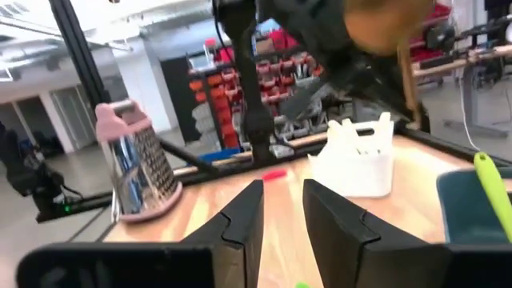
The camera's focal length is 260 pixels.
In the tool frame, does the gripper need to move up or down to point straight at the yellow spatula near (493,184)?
down

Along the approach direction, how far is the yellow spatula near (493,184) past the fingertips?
0.136 meters

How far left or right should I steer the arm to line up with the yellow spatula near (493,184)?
0.231 meters to the right

